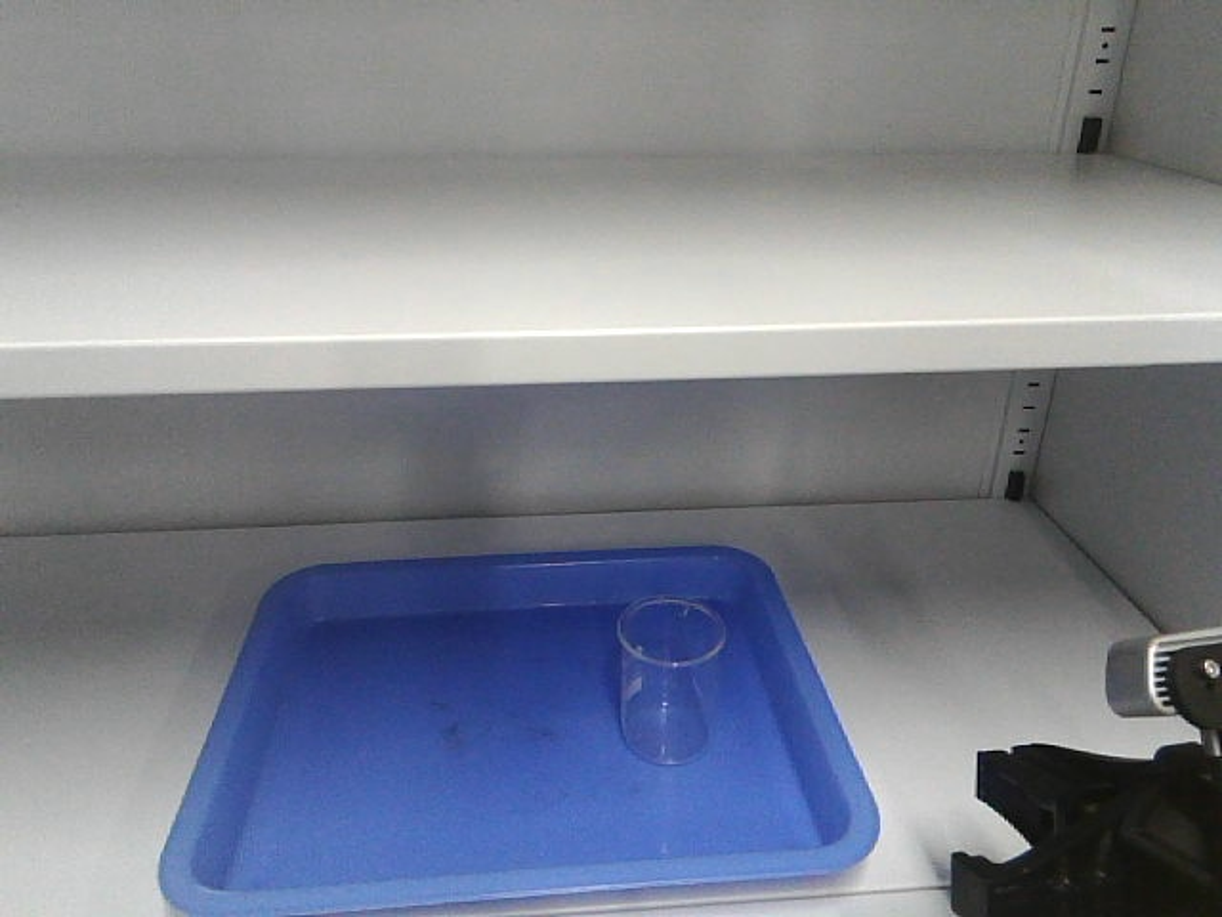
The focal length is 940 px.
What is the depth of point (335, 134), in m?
0.634
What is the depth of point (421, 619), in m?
0.625
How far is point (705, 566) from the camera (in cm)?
64.2
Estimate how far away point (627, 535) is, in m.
0.728
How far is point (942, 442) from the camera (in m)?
0.771
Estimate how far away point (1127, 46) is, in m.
0.627
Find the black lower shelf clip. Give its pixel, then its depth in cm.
(1016, 478), 78.0 cm
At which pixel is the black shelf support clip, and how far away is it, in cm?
(1093, 128), 65.8 cm
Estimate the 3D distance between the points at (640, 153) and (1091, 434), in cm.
38.8
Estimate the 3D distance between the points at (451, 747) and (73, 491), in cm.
40.3
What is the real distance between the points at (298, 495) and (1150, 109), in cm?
66.2
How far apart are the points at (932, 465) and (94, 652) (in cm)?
63.4
